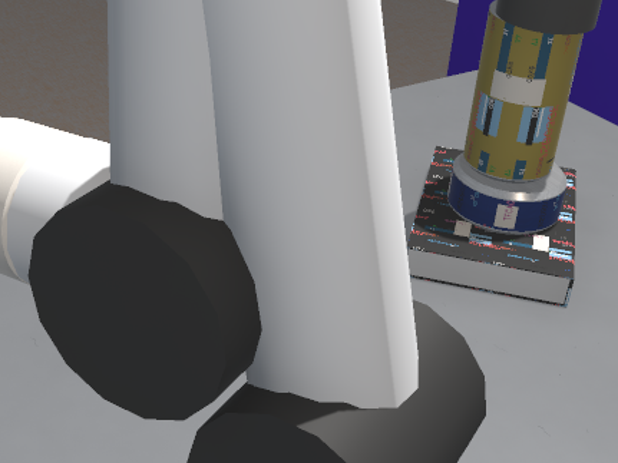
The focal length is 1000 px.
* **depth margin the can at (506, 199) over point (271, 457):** 14.0 inches.
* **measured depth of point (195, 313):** 13.3 inches.
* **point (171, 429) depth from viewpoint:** 22.5 inches.
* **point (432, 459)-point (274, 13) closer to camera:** Point (274, 13).
